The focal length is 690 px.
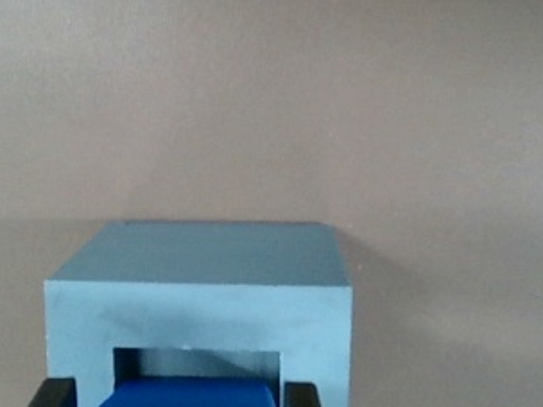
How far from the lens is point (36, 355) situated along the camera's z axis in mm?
290

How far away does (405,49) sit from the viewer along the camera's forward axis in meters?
0.271

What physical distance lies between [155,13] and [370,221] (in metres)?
0.120

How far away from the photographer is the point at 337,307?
0.649ft

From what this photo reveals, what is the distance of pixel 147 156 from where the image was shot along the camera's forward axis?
0.912 ft

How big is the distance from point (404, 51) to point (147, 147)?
0.109 meters

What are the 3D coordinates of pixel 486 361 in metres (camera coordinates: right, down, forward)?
(0.087, 0.064, 0.289)

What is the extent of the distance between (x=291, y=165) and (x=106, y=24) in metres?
0.093

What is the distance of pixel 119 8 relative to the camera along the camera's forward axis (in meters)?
0.269

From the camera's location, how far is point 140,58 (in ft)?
0.893

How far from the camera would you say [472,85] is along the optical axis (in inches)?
10.76

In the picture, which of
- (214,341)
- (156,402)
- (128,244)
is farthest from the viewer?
(128,244)

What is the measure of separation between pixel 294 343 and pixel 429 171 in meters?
0.110

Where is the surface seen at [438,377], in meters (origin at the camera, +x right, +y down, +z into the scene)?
(0.068, 0.071, 0.290)

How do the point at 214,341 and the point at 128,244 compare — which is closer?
the point at 214,341

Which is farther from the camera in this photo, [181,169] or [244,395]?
[181,169]

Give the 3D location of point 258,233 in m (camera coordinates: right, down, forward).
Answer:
(-0.005, 0.011, 0.261)

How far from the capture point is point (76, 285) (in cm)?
19.4

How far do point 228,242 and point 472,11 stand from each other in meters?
0.131

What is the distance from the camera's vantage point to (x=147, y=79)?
273 mm

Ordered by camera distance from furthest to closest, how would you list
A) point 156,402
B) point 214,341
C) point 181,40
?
point 181,40, point 214,341, point 156,402

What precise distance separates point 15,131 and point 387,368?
181mm

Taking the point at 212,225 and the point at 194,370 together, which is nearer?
the point at 194,370
